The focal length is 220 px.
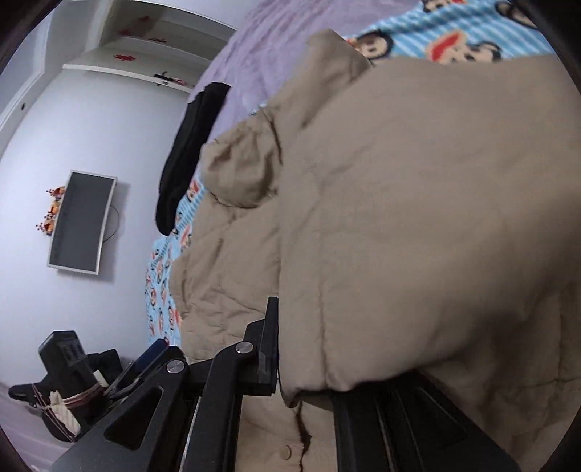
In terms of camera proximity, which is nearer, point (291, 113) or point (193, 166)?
point (291, 113)

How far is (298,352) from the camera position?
0.274 ft

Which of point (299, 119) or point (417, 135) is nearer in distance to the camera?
point (417, 135)

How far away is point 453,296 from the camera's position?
50mm

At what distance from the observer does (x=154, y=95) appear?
1.608 meters

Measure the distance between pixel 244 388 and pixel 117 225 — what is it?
1793mm

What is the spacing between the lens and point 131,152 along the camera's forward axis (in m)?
1.458

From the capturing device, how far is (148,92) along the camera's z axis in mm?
1559

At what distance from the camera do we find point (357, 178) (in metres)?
0.079

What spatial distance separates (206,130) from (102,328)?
1510 mm

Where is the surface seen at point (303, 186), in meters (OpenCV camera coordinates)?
(0.009, -0.029, 0.103)

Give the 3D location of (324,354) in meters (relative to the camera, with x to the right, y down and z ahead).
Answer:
(0.015, 0.039, 0.076)

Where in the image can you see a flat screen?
[81, 222]

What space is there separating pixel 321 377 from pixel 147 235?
1786 mm

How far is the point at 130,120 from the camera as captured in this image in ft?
4.723

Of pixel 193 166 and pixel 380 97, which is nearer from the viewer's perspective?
pixel 380 97

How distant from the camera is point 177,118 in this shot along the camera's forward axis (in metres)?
1.783

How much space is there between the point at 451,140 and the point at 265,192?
0.165m
